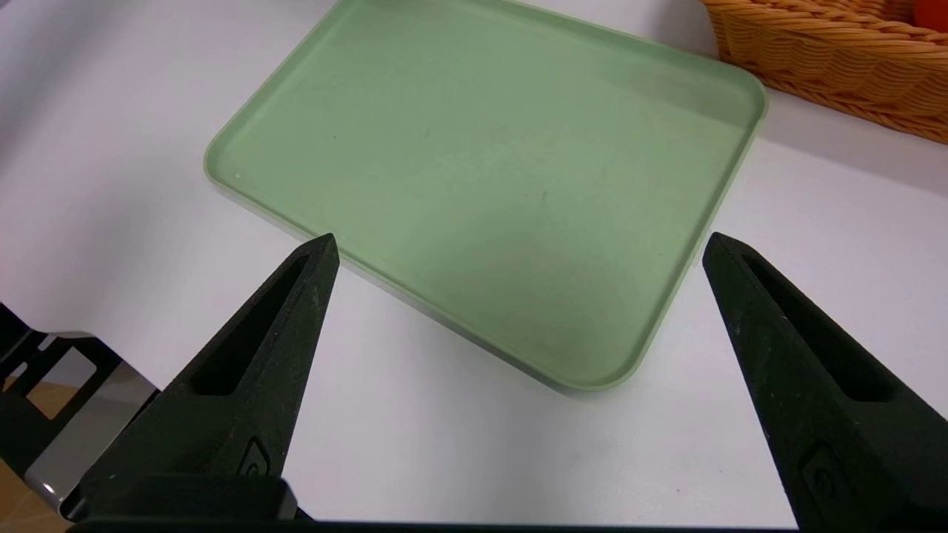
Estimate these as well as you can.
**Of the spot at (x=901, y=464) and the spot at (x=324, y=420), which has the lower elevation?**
The spot at (x=324, y=420).

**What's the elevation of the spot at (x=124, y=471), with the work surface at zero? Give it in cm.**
About 24.6 centimetres.

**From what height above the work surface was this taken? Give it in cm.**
About 30.4 centimetres.

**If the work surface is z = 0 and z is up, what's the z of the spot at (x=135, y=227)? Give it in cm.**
About 0.0 centimetres.

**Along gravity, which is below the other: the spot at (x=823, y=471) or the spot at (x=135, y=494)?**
The spot at (x=823, y=471).

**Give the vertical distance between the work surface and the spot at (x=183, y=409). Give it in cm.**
About 23.9 centimetres.

